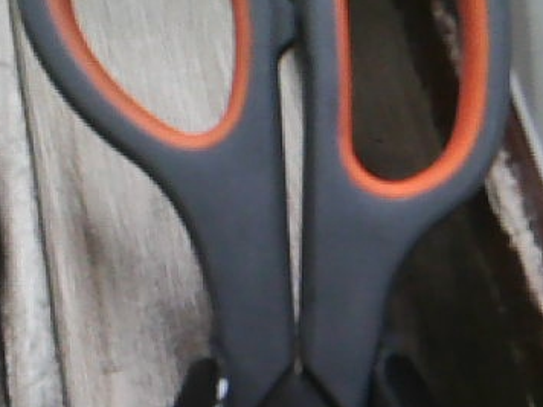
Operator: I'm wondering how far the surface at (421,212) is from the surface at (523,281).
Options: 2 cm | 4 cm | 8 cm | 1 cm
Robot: 4 cm
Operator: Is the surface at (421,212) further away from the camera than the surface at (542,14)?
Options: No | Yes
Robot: No
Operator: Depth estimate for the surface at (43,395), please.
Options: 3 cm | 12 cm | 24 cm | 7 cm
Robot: 12 cm
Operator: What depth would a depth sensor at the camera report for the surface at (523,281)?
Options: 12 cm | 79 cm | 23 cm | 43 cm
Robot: 12 cm
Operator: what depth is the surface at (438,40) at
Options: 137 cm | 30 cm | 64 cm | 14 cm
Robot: 14 cm
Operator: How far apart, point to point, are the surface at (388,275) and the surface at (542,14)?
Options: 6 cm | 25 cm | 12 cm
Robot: 6 cm
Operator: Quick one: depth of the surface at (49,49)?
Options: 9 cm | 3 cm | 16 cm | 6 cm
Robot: 9 cm
